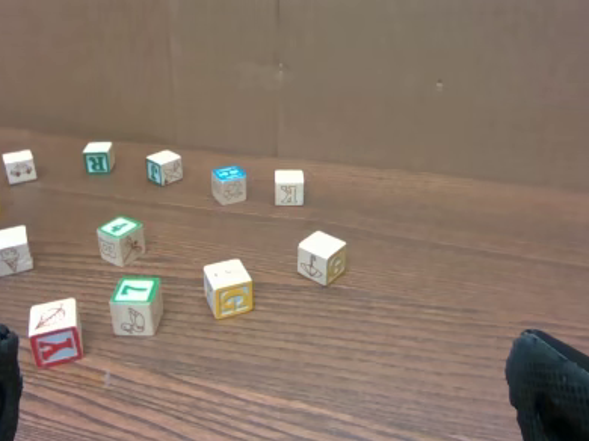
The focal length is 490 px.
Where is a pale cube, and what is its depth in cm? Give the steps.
Location: (136, 298)
Endpoints: (136, 277), (136, 334)
Size in the image = 334 - 277 = 57 px
Real size ≈ 4.1 cm
Distance from the camera = focal length × real size / size in the image = 490 × 4.1 / 57 = 35.2 cm
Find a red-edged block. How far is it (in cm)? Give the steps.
Location: (56, 349)
Endpoints: (50, 303), (60, 362)
Size in the image = √((60 - 50)² + (362 - 303)²) = 60 px
Real size ≈ 4.0 cm
Distance from the camera = focal length × real size / size in the image = 490 × 4.0 / 60 = 32.7 cm
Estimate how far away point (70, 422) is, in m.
0.288
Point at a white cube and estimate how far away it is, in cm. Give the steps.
Location: (320, 265)
Endpoints: (300, 246), (344, 268)
Size in the image = √((344 - 300)² + (268 - 246)²) = 49 px
Real size ≈ 4.2 cm
Distance from the camera = focal length × real size / size in the image = 490 × 4.2 / 49 = 42.0 cm
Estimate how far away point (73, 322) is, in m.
0.325
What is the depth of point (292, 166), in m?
0.624
